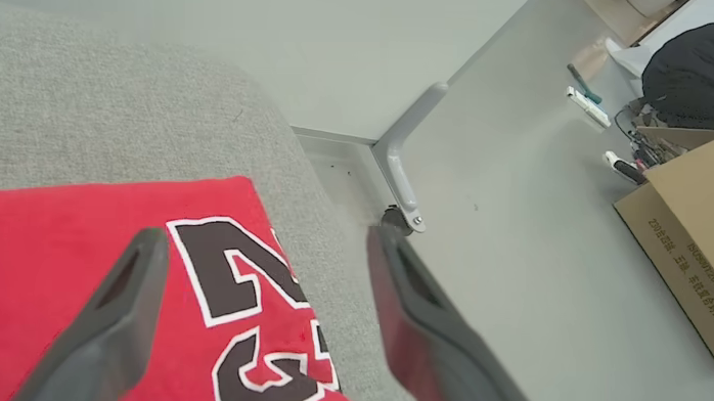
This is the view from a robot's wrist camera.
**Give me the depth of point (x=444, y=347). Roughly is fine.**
80 millimeters.

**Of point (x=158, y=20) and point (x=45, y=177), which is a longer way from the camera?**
Point (x=158, y=20).

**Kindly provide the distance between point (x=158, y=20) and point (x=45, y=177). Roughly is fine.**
471 millimeters.

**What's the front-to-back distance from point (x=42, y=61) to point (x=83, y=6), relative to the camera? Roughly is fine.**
288 millimeters.

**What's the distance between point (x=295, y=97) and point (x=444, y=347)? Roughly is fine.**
810 millimeters.

